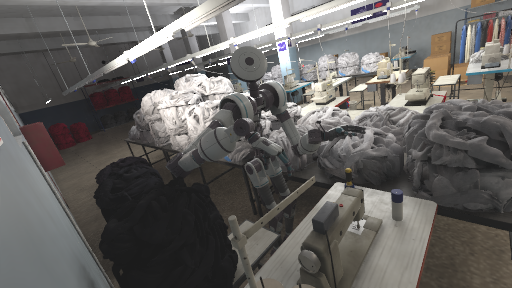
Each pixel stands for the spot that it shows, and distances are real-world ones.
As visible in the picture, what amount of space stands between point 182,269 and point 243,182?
2500mm

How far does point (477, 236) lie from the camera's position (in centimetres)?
178.0

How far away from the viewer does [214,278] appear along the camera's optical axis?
110.3 cm

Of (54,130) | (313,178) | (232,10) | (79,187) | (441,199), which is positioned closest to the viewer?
(313,178)

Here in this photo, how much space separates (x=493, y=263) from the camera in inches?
61.69

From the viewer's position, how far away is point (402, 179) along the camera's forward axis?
1559 mm

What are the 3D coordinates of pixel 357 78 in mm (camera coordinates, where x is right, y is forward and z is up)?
(4557, 10088, 2941)

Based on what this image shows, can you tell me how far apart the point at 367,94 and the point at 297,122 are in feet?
17.241

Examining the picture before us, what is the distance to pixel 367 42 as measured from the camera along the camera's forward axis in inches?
365.37

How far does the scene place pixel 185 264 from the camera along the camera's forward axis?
94.9cm

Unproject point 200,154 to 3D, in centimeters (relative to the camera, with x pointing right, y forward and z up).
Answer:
(-26.3, 106.6, -5.0)

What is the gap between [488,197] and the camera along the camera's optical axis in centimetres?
110.8

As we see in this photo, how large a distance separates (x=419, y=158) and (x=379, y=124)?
0.803 metres

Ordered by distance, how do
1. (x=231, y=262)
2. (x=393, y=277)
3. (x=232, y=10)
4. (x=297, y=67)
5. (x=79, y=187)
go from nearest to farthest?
(x=393, y=277)
(x=231, y=262)
(x=79, y=187)
(x=297, y=67)
(x=232, y=10)

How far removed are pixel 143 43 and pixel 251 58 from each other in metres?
1.598

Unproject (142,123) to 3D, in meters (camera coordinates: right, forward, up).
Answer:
(-2.071, 4.100, 0.374)

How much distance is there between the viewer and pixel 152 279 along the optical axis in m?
0.902

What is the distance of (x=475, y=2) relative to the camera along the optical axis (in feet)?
21.816

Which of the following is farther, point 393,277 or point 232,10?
point 232,10

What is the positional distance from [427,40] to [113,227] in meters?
10.573

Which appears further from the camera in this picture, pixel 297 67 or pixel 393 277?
pixel 297 67

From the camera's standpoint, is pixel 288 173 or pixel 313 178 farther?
pixel 288 173

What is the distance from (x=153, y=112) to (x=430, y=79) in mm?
3925
